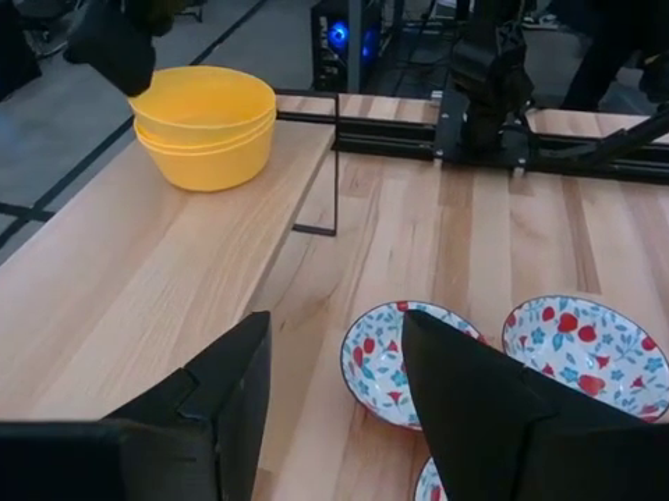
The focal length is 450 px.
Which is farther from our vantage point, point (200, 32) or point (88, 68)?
point (200, 32)

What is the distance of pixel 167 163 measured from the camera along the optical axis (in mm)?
349

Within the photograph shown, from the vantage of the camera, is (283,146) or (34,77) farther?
(34,77)

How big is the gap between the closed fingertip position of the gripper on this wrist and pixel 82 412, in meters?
0.197

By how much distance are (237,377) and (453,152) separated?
618 mm

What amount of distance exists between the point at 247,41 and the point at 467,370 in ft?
12.195

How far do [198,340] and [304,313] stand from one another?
20.6 centimetres

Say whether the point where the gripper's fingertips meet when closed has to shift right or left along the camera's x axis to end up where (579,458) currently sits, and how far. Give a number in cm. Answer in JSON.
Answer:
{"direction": "right", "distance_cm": 2.6}

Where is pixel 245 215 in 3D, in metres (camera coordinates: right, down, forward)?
(-0.071, -0.028, 0.354)

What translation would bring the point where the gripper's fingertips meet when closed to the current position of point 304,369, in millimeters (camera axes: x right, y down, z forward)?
(-30, 91, 311)

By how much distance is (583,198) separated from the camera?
1.964 ft

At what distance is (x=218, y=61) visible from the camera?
10.184ft

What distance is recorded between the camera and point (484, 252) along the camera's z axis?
1.738 feet

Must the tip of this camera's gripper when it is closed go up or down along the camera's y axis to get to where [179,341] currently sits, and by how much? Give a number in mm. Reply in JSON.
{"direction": "down", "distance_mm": 35}

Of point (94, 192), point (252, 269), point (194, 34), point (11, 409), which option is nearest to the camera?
point (11, 409)

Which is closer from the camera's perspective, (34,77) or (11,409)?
(11,409)

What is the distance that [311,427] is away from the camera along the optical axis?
0.379 metres

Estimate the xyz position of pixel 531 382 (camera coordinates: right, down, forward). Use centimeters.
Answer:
(3.0, 2.0, 7.2)

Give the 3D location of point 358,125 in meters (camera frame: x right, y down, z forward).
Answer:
(0.037, -0.195, 0.714)

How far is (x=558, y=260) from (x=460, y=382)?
49.4 cm

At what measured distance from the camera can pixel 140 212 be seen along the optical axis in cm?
36.0

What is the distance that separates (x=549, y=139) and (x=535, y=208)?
5.41 inches

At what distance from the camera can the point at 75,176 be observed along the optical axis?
2143 millimetres

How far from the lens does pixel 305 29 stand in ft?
11.426

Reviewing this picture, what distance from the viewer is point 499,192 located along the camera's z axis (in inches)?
24.03

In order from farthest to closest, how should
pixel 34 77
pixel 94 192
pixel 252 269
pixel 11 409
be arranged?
pixel 34 77 > pixel 94 192 > pixel 252 269 > pixel 11 409

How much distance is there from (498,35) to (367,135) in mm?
227
